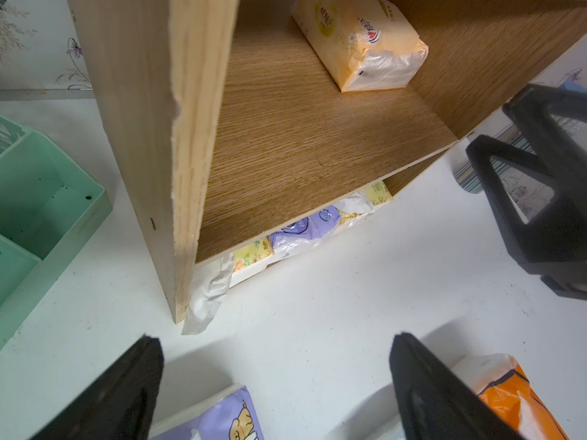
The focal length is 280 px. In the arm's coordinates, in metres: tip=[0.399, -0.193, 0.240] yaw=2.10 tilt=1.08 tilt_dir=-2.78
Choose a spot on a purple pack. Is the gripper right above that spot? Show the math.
Purple pack: pixel (221, 419)
Where the gripper would land: (209, 372)
Offset right in the image ≈ 0.008 m
Offset up in the image ≈ -0.031 m
Image right, in the arm's axes = (cos(yaw), sin(yaw)) = (cos(2.10), sin(2.10)) = (-0.505, 0.863)
Image up, in the arm's axes = (-sin(yaw), cos(yaw)) = (-0.863, -0.505)
Move = offset right × image right + offset up × image up = 0.008 × (-0.505, 0.863) + (-0.031) × (-0.863, -0.505) = (0.023, 0.023) m
Target = tip + move = (0.399, -0.193) + (0.023, 0.023) = (0.422, -0.170) m
Length of the move = √(0.023² + 0.023²) = 0.033 m
Lined up (within 0.02 m)? 0.033 ≥ 0.02, so no
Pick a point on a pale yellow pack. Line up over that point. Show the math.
Pale yellow pack: pixel (370, 48)
Where the gripper would land: (209, 372)
Offset right in the image ≈ 0.091 m
Offset up in the image ≈ 0.228 m
Image right, in the arm's axes = (cos(yaw), sin(yaw)) = (cos(2.10), sin(2.10)) = (-0.505, 0.863)
Image up, in the arm's axes = (-sin(yaw), cos(yaw)) = (-0.863, -0.505)
Move = offset right × image right + offset up × image up = 0.091 × (-0.505, 0.863) + 0.228 × (-0.863, -0.505) = (-0.243, -0.037) m
Target = tip + move = (0.399, -0.193) + (-0.243, -0.037) = (0.156, -0.230) m
Length of the move = √((-0.243)² + (-0.037)²) = 0.246 m
Lined up to begin with (within 0.02 m)? 0.246 ≥ 0.02, so no
